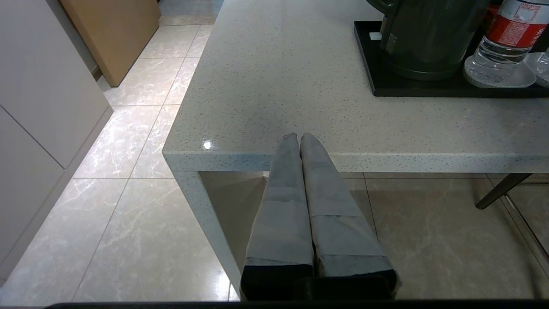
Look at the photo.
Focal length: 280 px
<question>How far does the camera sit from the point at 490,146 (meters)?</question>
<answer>About 0.385 m from the camera.</answer>
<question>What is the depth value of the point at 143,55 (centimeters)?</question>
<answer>Close to 258.5 cm.</answer>
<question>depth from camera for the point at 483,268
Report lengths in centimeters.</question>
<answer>It's roughly 112.9 cm from the lens.</answer>
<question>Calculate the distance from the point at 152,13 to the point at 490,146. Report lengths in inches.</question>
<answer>Straight line: 131.2 in.</answer>
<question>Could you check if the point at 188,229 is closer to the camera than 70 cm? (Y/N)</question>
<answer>N</answer>
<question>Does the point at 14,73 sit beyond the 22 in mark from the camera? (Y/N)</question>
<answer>Y</answer>
